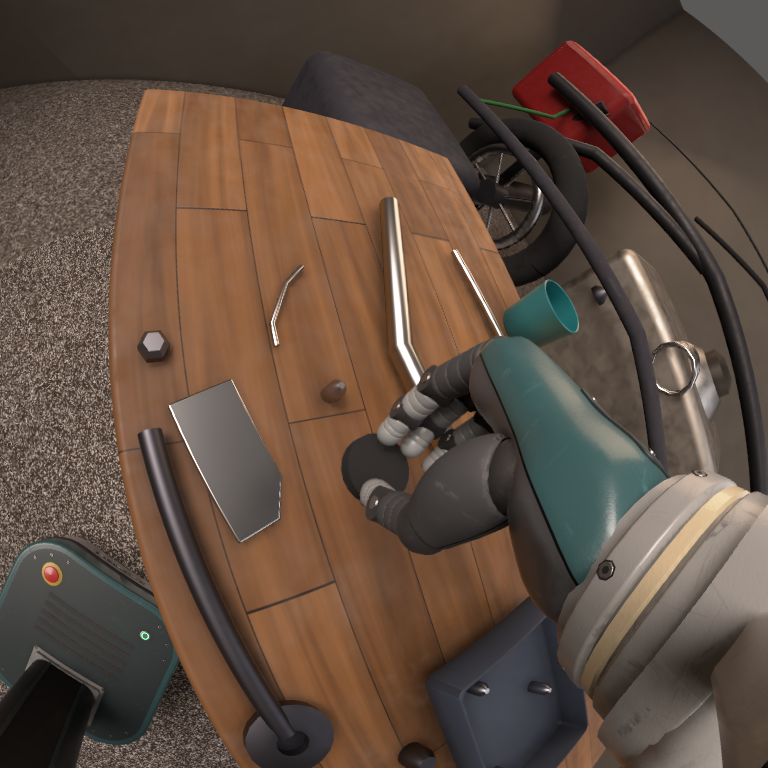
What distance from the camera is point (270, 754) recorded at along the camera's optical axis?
0.554ft

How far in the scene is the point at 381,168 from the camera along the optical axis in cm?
52.3

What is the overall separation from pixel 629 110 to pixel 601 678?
207.3 centimetres

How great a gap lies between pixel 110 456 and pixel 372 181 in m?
0.899

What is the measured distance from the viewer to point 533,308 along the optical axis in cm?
49.0

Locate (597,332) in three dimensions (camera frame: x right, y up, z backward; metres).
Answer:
(0.829, 0.200, -1.250)

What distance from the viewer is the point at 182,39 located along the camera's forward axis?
1044 millimetres

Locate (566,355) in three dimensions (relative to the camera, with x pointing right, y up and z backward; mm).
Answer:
(748, 117, -1374)

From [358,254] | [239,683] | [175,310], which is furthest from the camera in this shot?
[358,254]

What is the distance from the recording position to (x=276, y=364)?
1.037 feet

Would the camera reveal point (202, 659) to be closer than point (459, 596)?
Yes

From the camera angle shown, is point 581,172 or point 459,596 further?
point 581,172

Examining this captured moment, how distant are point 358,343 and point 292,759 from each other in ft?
1.302

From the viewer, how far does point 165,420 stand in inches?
9.70

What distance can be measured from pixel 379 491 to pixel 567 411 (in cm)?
9.6

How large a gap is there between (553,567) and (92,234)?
1.410 metres

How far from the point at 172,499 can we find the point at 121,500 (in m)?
0.782

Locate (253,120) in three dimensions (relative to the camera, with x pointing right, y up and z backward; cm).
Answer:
(-18.8, 37.9, -40.9)

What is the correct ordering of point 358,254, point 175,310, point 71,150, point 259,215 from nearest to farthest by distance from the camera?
point 175,310 → point 259,215 → point 358,254 → point 71,150

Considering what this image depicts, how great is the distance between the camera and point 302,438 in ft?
1.004

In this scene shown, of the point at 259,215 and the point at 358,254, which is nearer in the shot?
the point at 259,215

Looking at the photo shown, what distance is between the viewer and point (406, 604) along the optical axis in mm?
300

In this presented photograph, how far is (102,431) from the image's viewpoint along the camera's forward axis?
77.0 cm
